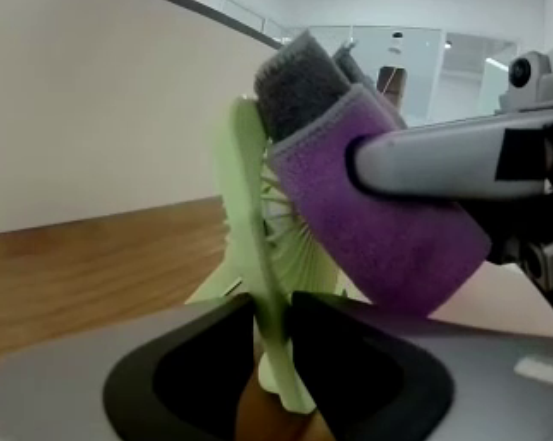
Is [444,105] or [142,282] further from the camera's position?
[444,105]

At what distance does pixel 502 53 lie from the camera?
2.335 metres

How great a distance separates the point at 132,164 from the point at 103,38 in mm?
141

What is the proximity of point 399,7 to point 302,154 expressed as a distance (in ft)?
12.934

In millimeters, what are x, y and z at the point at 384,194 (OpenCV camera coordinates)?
(43, -10, 97)

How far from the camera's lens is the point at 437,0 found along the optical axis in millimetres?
2110

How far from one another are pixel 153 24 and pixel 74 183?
19.0 cm

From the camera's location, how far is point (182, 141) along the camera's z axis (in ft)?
1.017

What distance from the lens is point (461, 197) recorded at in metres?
0.084

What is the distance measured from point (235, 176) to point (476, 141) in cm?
9.1

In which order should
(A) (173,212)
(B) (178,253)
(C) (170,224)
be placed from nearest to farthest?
(B) (178,253) < (C) (170,224) < (A) (173,212)

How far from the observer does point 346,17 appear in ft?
9.763

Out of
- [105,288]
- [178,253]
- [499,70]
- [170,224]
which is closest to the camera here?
[105,288]

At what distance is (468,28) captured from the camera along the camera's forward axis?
7.447 ft

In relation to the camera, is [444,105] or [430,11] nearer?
[430,11]

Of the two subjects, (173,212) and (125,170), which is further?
(173,212)

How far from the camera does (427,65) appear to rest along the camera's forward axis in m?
2.699

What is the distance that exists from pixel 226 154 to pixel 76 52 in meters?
0.218

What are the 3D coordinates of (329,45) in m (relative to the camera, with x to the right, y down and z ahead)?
(0.828, -2.666, 3.322)

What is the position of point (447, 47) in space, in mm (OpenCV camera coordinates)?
(2435, -2333, 2673)

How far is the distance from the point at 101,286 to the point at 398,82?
5.315 ft

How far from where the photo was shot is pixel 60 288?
0.533 ft

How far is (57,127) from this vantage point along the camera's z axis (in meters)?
0.189
